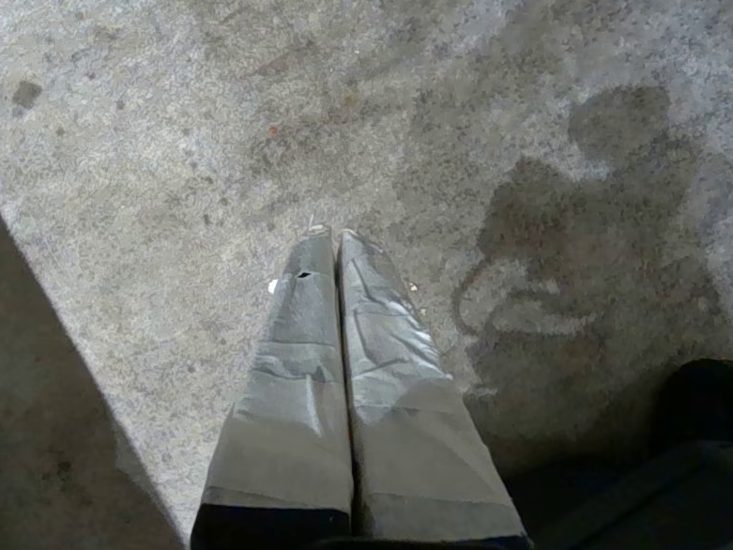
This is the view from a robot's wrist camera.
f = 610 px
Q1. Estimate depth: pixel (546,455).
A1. 0.564 m

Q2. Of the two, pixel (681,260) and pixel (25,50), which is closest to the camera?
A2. Pixel (25,50)

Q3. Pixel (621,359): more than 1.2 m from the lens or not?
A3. No

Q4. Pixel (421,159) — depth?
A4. 0.490 m

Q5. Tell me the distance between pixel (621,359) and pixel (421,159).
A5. 0.243 m

